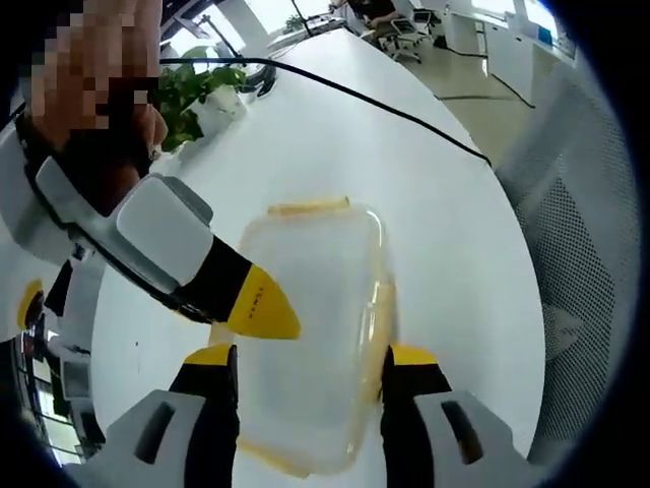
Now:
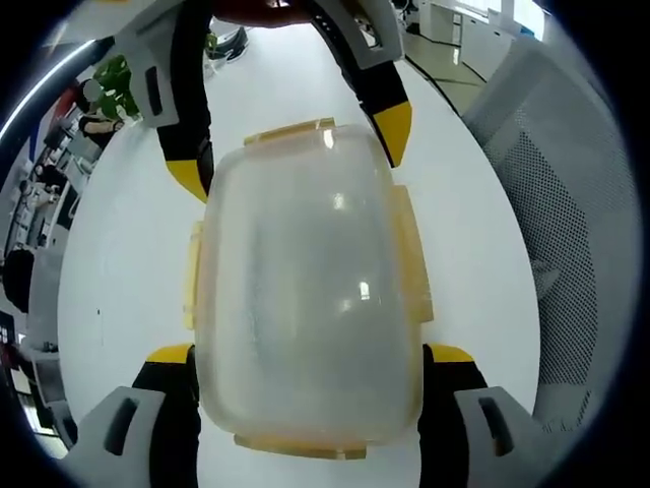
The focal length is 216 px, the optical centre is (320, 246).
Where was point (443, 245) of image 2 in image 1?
[455, 336]
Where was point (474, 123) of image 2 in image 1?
[509, 179]
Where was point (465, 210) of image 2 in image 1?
[485, 297]
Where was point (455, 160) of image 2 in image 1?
[484, 233]
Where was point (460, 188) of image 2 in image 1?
[485, 270]
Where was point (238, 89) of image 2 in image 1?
[269, 136]
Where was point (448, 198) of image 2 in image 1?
[469, 284]
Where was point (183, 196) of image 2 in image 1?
hidden
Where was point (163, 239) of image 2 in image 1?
hidden
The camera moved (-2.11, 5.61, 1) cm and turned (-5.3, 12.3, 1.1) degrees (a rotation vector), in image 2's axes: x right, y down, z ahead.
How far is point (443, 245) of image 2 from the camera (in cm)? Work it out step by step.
Same point in image 1: (455, 336)
Lens distortion: too large to triangulate
Estimated depth ≈ 15.0 cm
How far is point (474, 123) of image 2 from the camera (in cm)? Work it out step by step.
Same point in image 1: (509, 179)
Lens distortion: too large to triangulate
Estimated depth ≈ 18.0 cm
